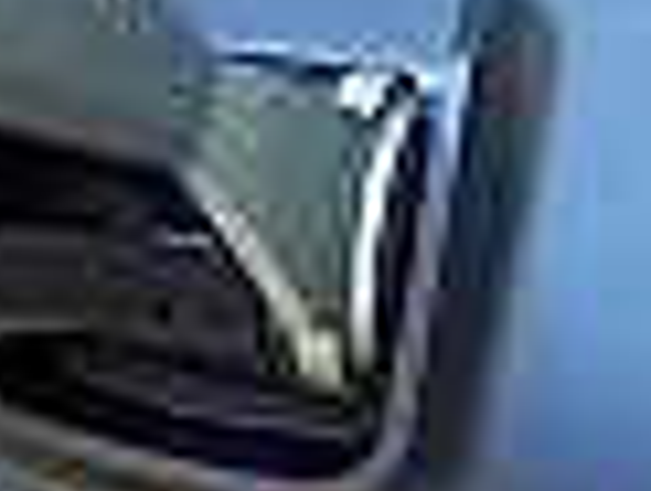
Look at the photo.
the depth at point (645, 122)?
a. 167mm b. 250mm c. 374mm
c
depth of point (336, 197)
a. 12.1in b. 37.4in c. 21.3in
a
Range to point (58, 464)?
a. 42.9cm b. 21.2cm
a
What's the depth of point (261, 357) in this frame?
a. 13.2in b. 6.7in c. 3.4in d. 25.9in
a
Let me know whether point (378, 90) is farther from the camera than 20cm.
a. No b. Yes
b
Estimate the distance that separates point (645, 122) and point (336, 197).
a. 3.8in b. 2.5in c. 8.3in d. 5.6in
d
